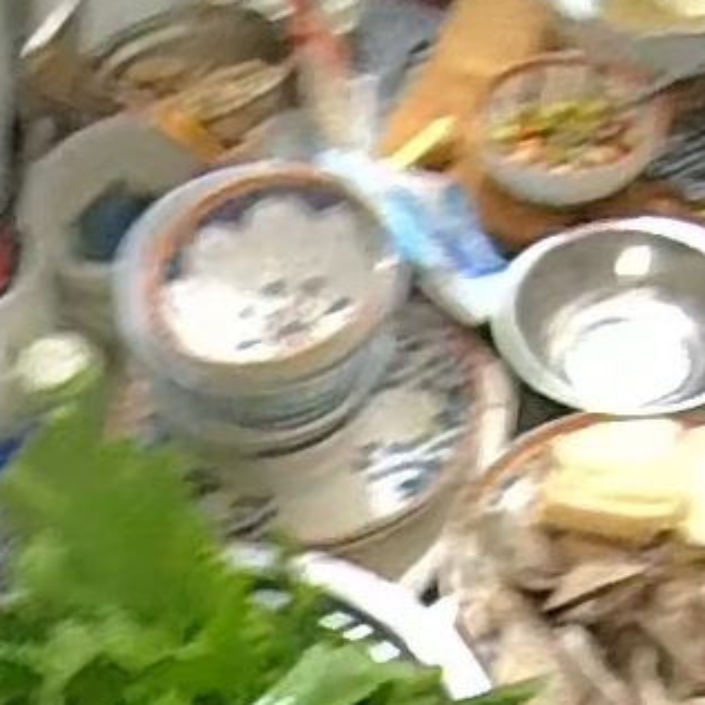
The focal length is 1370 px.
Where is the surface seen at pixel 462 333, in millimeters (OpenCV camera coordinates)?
(62, -10, 762)

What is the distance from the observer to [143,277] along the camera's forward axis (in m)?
0.639

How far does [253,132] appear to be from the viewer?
2.830ft

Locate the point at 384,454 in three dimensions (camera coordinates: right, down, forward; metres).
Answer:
(0.018, 0.056, 0.757)

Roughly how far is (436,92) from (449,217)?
138mm

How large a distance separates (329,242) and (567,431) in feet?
0.558

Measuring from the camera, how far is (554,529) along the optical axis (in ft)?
2.297

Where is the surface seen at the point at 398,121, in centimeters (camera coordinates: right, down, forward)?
(3.2, -15.8, 94.0)

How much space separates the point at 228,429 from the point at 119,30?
38.1cm

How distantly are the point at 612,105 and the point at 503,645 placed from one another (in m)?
0.373

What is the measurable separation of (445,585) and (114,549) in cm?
18.5

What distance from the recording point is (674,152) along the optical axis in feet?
2.926

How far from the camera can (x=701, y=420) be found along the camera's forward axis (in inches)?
28.65

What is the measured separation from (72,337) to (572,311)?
0.948 ft

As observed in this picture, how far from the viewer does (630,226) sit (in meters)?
0.811

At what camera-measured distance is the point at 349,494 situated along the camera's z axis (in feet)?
2.429

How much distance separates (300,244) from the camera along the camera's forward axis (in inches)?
26.69

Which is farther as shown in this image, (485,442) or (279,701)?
(485,442)

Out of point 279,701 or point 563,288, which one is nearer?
point 279,701

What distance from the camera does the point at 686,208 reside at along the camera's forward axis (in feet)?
2.840
